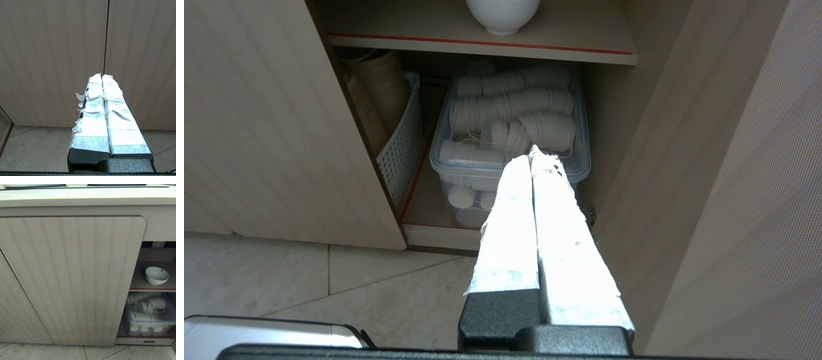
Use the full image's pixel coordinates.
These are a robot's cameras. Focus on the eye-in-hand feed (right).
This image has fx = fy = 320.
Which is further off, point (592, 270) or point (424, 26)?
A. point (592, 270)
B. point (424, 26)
B
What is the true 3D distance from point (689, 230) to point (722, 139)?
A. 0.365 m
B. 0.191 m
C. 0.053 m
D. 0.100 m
D
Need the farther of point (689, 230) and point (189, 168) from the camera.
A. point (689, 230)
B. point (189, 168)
B
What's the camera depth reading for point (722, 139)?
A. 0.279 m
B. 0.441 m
A
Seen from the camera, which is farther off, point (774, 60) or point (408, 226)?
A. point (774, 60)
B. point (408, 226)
B
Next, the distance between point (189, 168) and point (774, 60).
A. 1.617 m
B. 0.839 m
B
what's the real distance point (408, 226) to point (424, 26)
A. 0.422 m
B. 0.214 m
A
